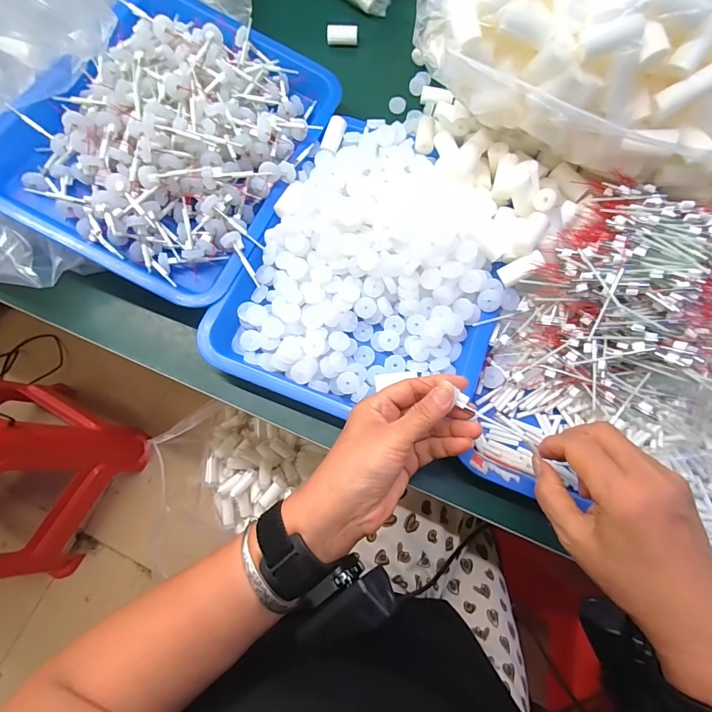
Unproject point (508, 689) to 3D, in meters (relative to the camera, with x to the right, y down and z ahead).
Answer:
(0.160, 0.350, 0.399)

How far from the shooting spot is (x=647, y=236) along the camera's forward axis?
0.327 meters

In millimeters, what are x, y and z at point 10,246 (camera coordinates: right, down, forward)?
(-340, -107, 375)

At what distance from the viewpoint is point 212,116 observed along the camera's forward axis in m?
0.372

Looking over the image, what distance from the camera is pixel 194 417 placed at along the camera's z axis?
1.771ft

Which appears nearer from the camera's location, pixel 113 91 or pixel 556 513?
pixel 556 513

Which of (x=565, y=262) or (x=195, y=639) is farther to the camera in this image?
(x=565, y=262)

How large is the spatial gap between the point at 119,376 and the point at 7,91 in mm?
945

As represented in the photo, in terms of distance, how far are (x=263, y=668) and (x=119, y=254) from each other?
1.227 ft

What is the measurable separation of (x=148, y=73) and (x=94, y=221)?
0.512 ft

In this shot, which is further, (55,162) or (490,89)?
(55,162)

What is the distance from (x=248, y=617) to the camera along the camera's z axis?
0.255 m

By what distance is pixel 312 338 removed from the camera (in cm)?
36.4

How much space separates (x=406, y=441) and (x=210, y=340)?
0.716 ft

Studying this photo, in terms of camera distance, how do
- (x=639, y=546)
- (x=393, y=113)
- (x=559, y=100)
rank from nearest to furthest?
(x=639, y=546) → (x=559, y=100) → (x=393, y=113)

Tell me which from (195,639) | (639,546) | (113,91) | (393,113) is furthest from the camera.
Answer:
(393,113)

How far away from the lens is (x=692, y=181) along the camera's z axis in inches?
13.88

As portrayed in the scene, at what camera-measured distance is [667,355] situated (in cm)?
31.5

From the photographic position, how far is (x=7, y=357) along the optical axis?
3.947 ft

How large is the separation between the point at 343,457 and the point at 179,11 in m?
0.530

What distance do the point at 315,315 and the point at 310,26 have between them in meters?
0.476

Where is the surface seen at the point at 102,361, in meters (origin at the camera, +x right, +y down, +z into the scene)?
(-0.789, 0.018, 1.186)

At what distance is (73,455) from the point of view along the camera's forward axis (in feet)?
2.866
